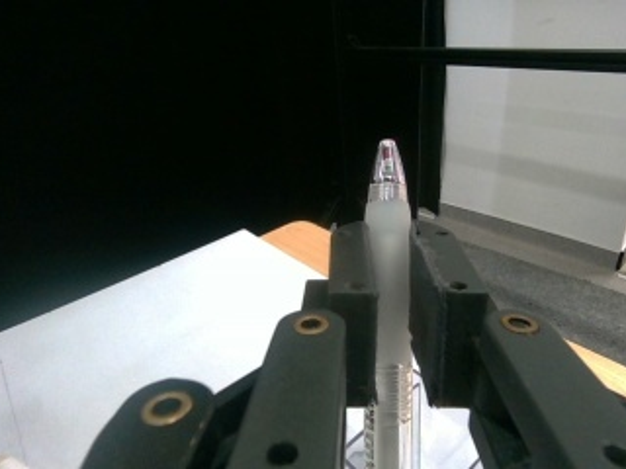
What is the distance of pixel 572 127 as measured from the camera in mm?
1364

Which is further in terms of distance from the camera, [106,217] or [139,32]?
[106,217]

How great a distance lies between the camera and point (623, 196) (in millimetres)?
1323

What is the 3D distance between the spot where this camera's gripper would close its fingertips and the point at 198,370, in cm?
31.6

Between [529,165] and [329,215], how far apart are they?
2.542ft

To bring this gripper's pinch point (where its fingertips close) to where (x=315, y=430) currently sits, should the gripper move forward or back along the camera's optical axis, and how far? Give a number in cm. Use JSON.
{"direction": "back", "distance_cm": 6.2}

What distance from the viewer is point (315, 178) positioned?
149.0cm

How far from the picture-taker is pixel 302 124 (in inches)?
53.76

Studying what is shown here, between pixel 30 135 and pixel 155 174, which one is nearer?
pixel 30 135

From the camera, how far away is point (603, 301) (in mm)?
1291

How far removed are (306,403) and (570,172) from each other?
1.664 meters

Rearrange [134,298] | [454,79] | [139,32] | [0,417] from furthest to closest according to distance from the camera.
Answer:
[454,79] > [139,32] > [134,298] > [0,417]

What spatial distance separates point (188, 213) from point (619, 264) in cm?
145.4

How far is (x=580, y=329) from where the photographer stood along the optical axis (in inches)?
47.24

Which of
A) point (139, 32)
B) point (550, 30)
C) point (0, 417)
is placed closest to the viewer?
point (0, 417)

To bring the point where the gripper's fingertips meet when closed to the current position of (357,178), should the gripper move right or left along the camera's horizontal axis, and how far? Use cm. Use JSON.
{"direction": "right", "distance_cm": 14.0}

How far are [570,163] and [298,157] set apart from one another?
3.113ft

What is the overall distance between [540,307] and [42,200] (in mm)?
1401

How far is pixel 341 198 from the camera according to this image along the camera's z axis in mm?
1556

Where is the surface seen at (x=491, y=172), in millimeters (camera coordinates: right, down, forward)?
(727, -250, 1662)

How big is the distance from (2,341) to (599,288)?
1.565 meters

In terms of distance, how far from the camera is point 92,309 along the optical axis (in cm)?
48.0

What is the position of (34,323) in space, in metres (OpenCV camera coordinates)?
(-0.291, 0.094, 0.471)

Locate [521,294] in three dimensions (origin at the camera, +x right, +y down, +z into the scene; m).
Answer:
(0.708, 0.203, 1.381)

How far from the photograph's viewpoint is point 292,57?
1263mm

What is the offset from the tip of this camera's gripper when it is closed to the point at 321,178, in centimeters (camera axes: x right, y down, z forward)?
(1.6, -20.6, 139.7)

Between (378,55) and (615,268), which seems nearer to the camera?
(378,55)
